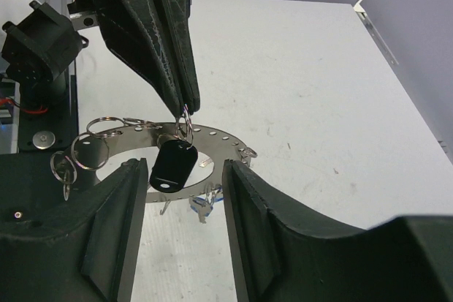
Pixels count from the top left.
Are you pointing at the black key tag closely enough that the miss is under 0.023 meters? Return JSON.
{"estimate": true}
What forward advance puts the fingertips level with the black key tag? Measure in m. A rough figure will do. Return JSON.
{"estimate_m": 0.01}
